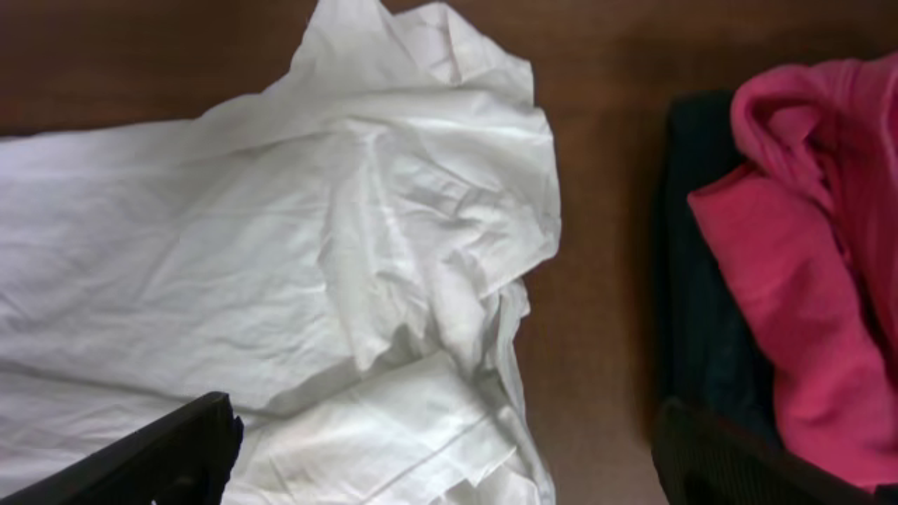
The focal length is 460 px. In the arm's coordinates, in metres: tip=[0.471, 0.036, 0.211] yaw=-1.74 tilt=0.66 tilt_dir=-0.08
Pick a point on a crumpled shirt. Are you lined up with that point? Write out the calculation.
Crumpled shirt: pixel (352, 253)
Going straight down, the gripper lands at: (466, 378)
Gap right in the image ≈ -0.081 m
Gap up in the image ≈ 0.084 m
Image right, in the arm's axes = (cos(yaw), sin(yaw)) = (cos(-1.74), sin(-1.74)) = (-0.168, -0.986)
Image up, in the arm's axes = (-sin(yaw), cos(yaw)) = (0.986, -0.168)
Move = gap right × image right + gap up × image up = -0.081 × (-0.168, -0.986) + 0.084 × (0.986, -0.168) = (0.096, 0.066) m
New position = tip + move = (0.471, 0.036) + (0.096, 0.066) = (0.567, 0.102) m
Distance to move = √(0.096² + 0.066²) = 0.116 m
Lined up (within 0.02 m)? 0.116 ≥ 0.02, so no
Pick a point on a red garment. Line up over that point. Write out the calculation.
Red garment: pixel (814, 282)
Going straight down, the gripper lands at: (466, 378)
Gap right in the image ≈ 0.173 m
Gap up in the image ≈ 0.049 m
Image right, in the arm's axes = (cos(yaw), sin(yaw)) = (cos(-1.74), sin(-1.74)) = (-0.168, -0.986)
Image up, in the arm's axes = (-sin(yaw), cos(yaw)) = (0.986, -0.168)
Move = gap right × image right + gap up × image up = 0.173 × (-0.168, -0.986) + 0.049 × (0.986, -0.168) = (0.019, -0.179) m
New position = tip + move = (0.471, 0.036) + (0.019, -0.179) = (0.490, -0.143) m
Distance to move = √(0.019² + (-0.179)²) = 0.180 m
Lined up before moving (within 0.02 m)? 0.180 ≥ 0.02, so no
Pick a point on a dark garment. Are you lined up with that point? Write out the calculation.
Dark garment: pixel (702, 323)
Going straight down, the gripper lands at: (466, 378)
Gap right in the image ≈ 0.131 m
Gap up in the image ≈ 0.031 m
Image right, in the arm's axes = (cos(yaw), sin(yaw)) = (cos(-1.74), sin(-1.74)) = (-0.168, -0.986)
Image up, in the arm's axes = (-sin(yaw), cos(yaw)) = (0.986, -0.168)
Move = gap right × image right + gap up × image up = 0.131 × (-0.168, -0.986) + 0.031 × (0.986, -0.168) = (0.009, -0.134) m
New position = tip + move = (0.471, 0.036) + (0.009, -0.134) = (0.480, -0.098) m
Distance to move = √(0.009² + (-0.134)²) = 0.134 m
Lined up (within 0.02 m)? 0.134 ≥ 0.02, so no
